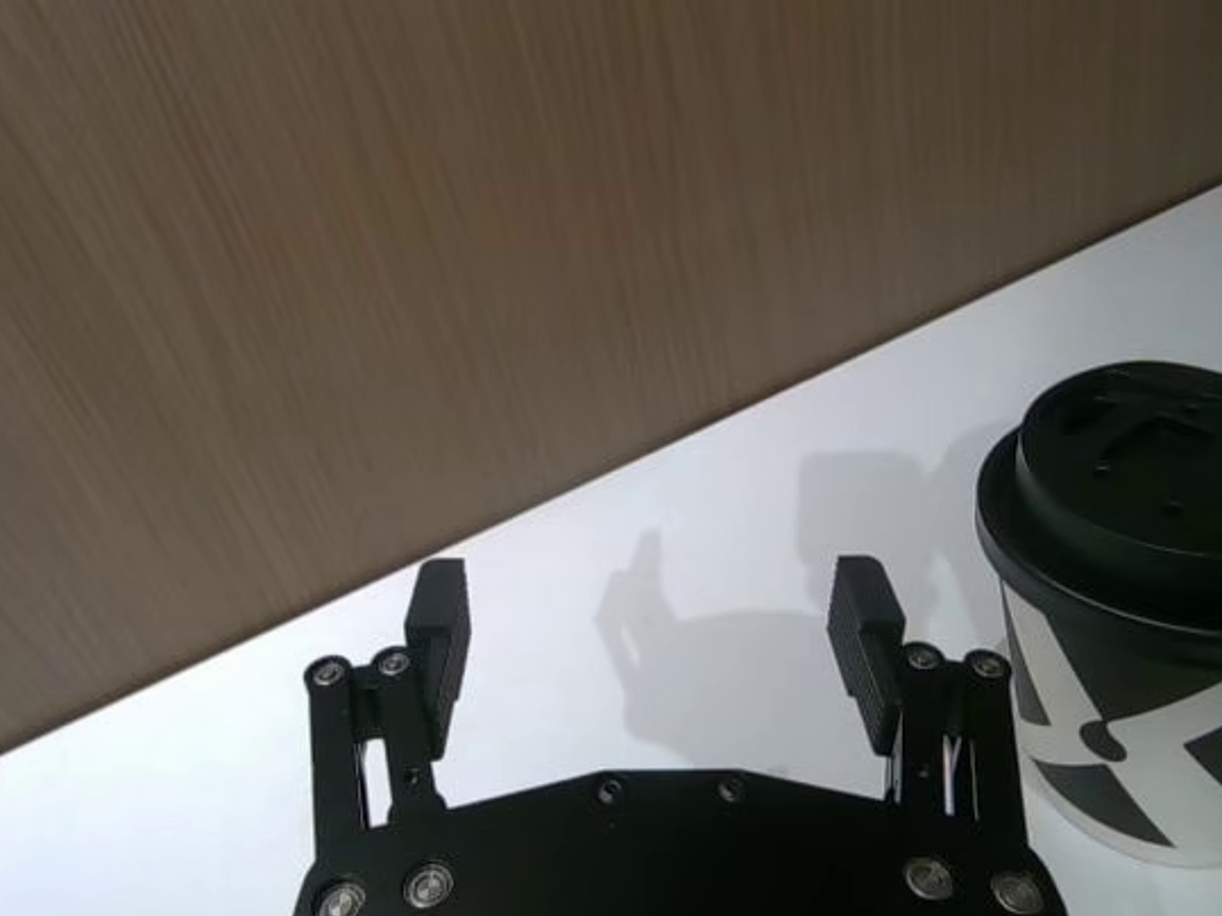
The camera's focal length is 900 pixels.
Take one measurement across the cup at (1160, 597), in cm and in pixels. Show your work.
Real span ≈ 12.4 cm
Opposite edges: (1160, 361), (1160, 862)
Span in pixels = 862 - 361 = 501 px
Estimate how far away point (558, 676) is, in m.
0.324
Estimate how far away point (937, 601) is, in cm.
31.4
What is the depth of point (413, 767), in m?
0.140
